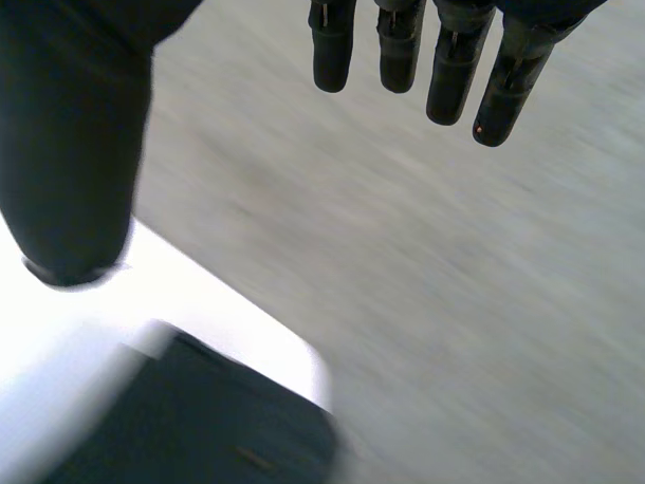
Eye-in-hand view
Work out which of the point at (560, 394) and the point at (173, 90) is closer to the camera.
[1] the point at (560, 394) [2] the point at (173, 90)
[2] the point at (173, 90)
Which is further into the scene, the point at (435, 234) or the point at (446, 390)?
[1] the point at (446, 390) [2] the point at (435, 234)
[1] the point at (446, 390)
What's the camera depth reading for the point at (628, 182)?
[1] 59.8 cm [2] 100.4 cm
[1] 59.8 cm
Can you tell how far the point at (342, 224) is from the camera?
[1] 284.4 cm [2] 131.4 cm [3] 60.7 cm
[3] 60.7 cm
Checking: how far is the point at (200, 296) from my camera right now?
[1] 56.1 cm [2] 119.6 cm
[1] 56.1 cm
